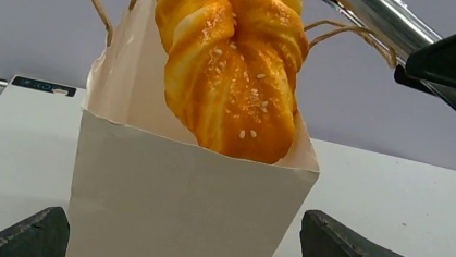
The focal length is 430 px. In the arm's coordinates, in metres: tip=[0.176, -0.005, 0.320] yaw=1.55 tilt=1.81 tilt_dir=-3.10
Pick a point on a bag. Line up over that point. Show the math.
Bag: pixel (180, 223)
Spot straight below the gripper: below the image
Gap right in the image ~ 0.011 m
Gap up in the image ~ 0.060 m
Image right, in the arm's axes = (cos(yaw), sin(yaw)) = (cos(1.55), sin(1.55)) = (0.021, 1.000)
Image up, in the arm's axes = (-sin(yaw), cos(yaw)) = (-1.000, 0.021)
Move = gap right * image right + gap up * image up = 0.011 * (0.021, 1.000) + 0.060 * (-1.000, 0.021) = (-0.060, 0.012) m
Goal = tip + move = (0.176, -0.005) + (-0.060, 0.012) = (0.116, 0.007) m
Distance to move = sqrt((-0.060)**2 + 0.012**2) = 0.061 m
Already lined up (within 0.02 m)? 0.061 >= 0.02, so no
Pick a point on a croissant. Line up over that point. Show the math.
Croissant: pixel (229, 11)
Spot straight below the gripper: below the image
Gap right in the image ~ 0.014 m
Gap up in the image ~ 0.142 m
Image right, in the arm's axes = (cos(yaw), sin(yaw)) = (cos(1.55), sin(1.55)) = (0.021, 1.000)
Image up, in the arm's axes = (-sin(yaw), cos(yaw)) = (-1.000, 0.021)
Move = gap right * image right + gap up * image up = 0.014 * (0.021, 1.000) + 0.142 * (-1.000, 0.021) = (-0.142, 0.017) m
Goal = tip + move = (0.176, -0.005) + (-0.142, 0.017) = (0.034, 0.012) m
Distance to move = sqrt((-0.142)**2 + 0.017**2) = 0.143 m
Already lined up (within 0.02 m)? 0.143 >= 0.02, so no
